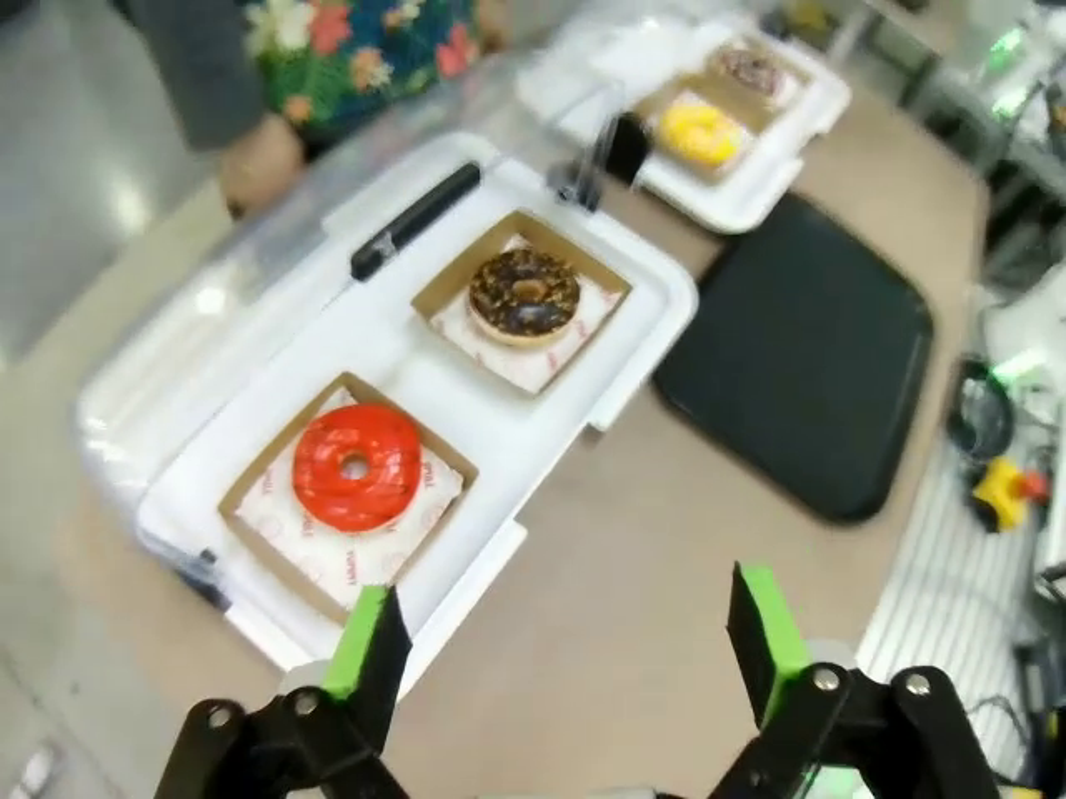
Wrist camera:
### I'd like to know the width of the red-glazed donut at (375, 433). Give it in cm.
Approximately 9.1 cm

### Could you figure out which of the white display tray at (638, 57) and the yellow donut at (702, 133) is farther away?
The yellow donut

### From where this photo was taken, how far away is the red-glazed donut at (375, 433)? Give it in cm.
Approximately 41.9 cm

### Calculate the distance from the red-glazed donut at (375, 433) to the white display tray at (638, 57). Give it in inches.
Approximately 16.7 in

